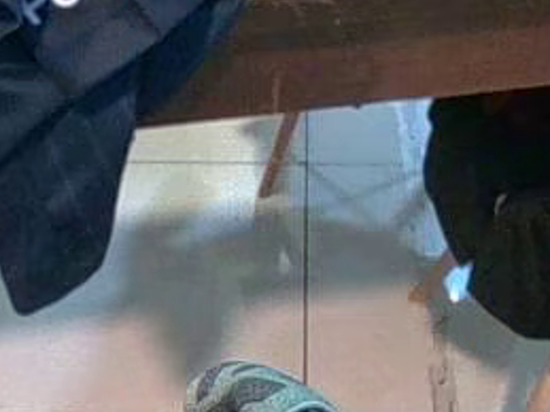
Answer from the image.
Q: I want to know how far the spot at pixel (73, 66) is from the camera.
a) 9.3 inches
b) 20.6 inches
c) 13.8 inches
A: c) 13.8 inches
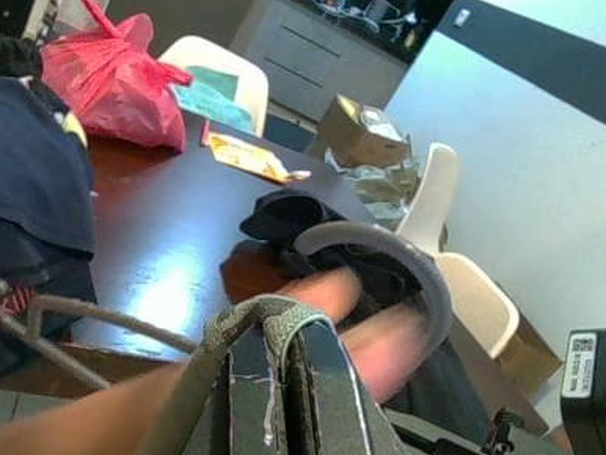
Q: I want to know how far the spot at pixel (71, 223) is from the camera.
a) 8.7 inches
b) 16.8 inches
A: b) 16.8 inches
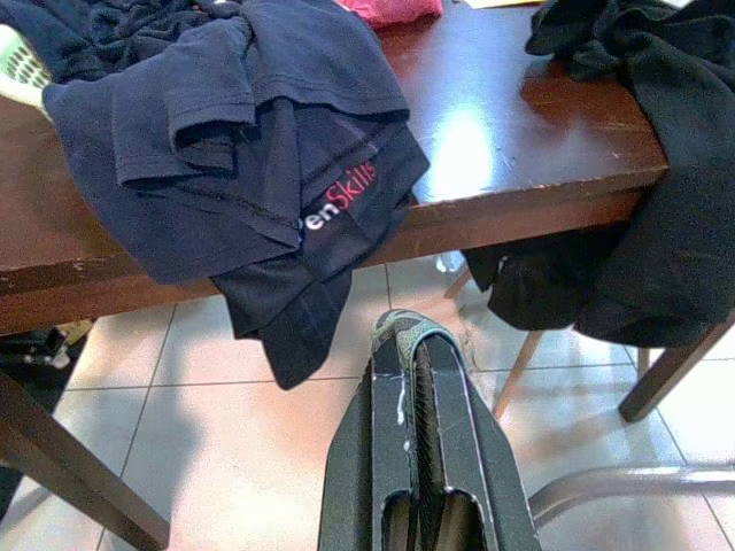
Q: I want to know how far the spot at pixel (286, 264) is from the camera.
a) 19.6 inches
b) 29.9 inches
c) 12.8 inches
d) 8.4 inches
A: c) 12.8 inches
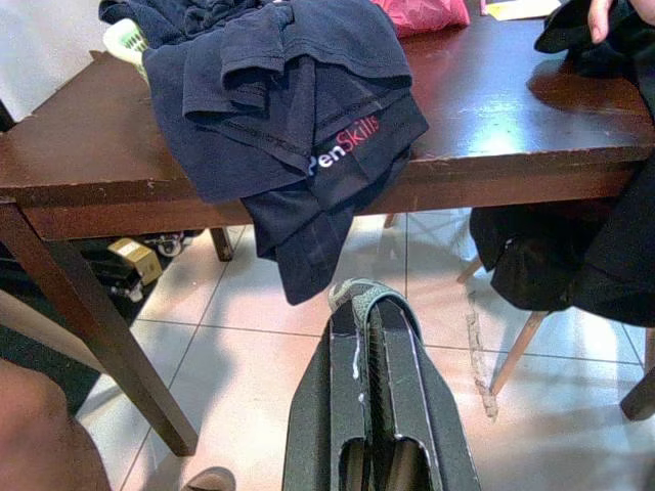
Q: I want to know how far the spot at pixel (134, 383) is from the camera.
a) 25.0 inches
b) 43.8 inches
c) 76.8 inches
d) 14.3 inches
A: a) 25.0 inches
